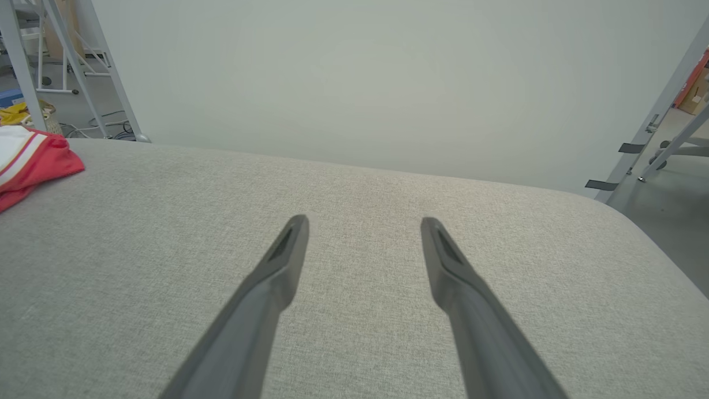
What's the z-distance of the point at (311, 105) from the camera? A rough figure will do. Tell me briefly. I'd say 62 cm.
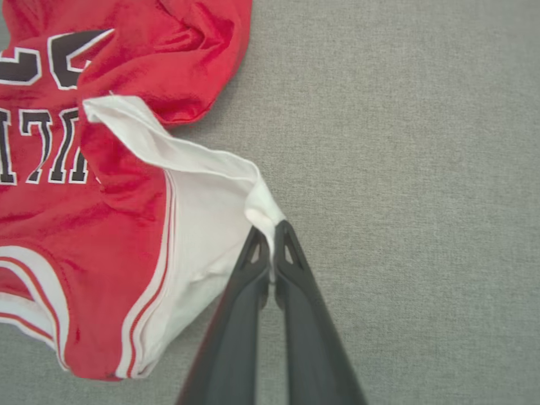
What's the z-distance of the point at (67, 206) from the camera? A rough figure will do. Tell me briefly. I'd say 20 cm.
